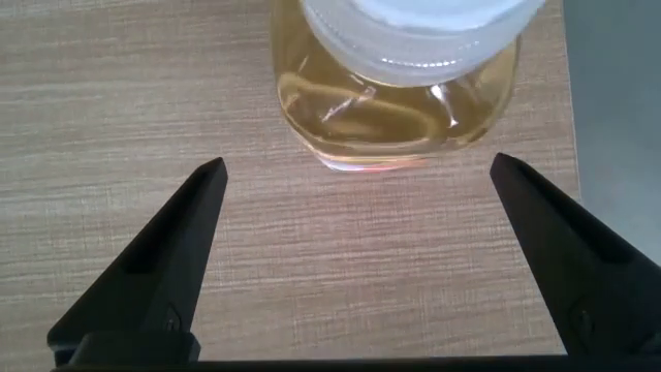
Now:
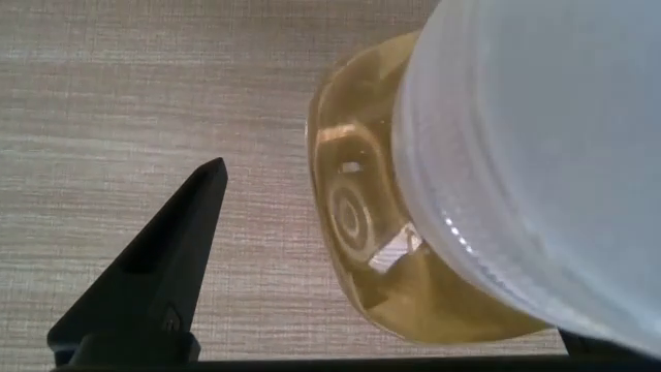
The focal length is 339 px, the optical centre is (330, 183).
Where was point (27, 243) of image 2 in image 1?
[52, 177]
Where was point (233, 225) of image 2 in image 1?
[220, 142]
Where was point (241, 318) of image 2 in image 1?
[236, 219]
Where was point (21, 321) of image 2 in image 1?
[61, 239]
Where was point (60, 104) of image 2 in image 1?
[53, 54]
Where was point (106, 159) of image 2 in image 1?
[102, 98]
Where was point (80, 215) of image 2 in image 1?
[89, 148]
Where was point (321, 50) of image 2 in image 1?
out of view
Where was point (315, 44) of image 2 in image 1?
out of view
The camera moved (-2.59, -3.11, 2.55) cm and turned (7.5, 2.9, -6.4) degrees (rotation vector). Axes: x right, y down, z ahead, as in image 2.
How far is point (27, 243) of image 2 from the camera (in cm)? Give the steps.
Match in image 1: (52, 177)
Lens distortion: small
Corrected for the turn = (52, 177) rotated by (-7.5, -2.9, 6.4) degrees = (22, 189)
Disparity in y = 189 - 243 = -54 px
Pixels from centre = 189 - 183 = 6 px
Depth = (focal length * move down - pixels from centre * move ahead) / disparity = (339 * (-3.11) - 6 * 2.55) / (-54) = (-1054.29 - 15.3) / (-54) = -1069.59 / (-54) = 19.8 cm
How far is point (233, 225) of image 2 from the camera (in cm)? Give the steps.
Match in image 1: (220, 142)
Lens distortion: small
Corrected for the turn = (220, 142) rotated by (-7.5, -2.9, 6.4) degrees = (205, 173)
Disparity in y = 173 - 225 = -52 px
Pixels from centre = 173 - 183 = -10 px
Depth = (focal length * move down - pixels from centre * move ahead) / disparity = (339 * (-3.11) - (-10) * 2.55) / (-52) = (-1054.29 - (-25.5)) / (-52) = -1028.79 / (-52) = 19.8 cm
